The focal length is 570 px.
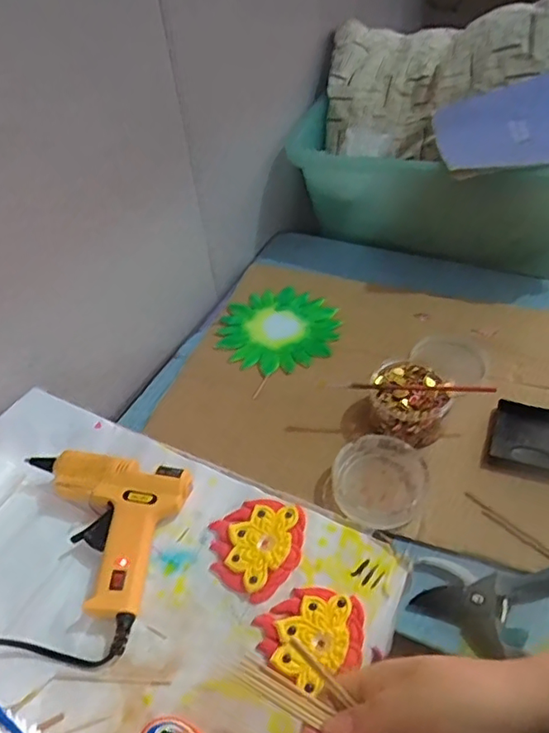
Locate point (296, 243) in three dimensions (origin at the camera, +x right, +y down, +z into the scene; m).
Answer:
(0.039, -0.218, 1.017)

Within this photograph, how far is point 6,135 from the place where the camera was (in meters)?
0.530

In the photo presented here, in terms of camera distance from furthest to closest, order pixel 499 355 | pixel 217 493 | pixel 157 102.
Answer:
pixel 499 355 > pixel 157 102 > pixel 217 493

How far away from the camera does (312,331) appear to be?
0.852m

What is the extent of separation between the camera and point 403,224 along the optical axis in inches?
38.00

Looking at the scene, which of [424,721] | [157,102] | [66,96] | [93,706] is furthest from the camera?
[157,102]

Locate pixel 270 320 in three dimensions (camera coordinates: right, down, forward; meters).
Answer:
(-0.006, -0.069, 0.859)

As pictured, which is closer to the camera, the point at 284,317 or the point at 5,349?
the point at 5,349

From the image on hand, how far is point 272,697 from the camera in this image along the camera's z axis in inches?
12.85

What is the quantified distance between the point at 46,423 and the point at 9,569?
0.488 feet

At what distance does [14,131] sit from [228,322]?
0.403m

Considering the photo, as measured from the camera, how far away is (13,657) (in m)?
0.416

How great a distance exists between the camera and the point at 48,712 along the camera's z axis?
0.392 metres

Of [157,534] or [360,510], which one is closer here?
[157,534]

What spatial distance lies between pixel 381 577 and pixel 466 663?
0.119 metres

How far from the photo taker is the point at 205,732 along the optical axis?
0.373m

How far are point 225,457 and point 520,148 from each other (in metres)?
0.668

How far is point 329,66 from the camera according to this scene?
0.954 metres

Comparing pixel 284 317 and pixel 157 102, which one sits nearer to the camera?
pixel 157 102

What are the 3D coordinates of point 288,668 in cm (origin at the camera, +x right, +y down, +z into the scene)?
(0.9, 20.2, 38.4)

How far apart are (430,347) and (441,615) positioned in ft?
1.201

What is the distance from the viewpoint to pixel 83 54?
0.581 meters

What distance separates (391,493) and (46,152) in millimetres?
516
